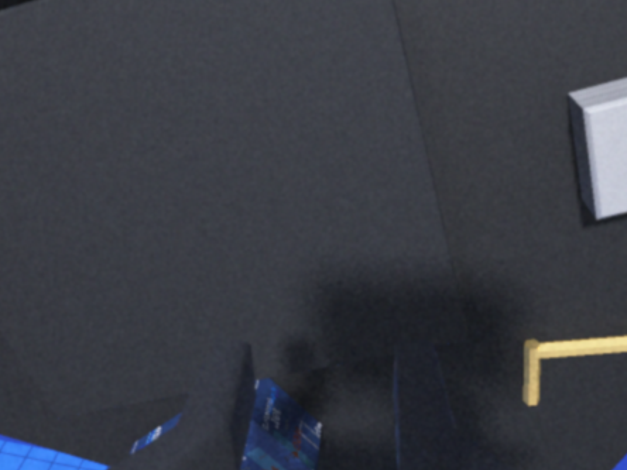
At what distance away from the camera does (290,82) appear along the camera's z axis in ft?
0.590

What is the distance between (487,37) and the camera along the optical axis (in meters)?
0.197

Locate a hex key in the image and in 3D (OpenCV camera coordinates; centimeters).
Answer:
(610, 346), at (12.0, 4.5, 24.6)

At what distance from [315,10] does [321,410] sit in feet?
0.587

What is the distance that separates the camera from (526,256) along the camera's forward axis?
235mm

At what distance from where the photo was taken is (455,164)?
219mm

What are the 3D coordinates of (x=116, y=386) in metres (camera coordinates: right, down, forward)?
(-0.074, 0.057, 0.243)

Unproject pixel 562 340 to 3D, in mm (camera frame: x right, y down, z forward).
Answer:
(103, 44, 252)

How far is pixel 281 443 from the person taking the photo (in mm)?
254

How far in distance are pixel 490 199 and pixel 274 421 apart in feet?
0.410

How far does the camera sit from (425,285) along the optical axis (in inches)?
8.28

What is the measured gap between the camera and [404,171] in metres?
0.191

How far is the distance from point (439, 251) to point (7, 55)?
14.2 centimetres

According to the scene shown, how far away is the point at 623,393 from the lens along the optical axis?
10.42 inches

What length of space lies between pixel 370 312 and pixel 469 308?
5.3 centimetres
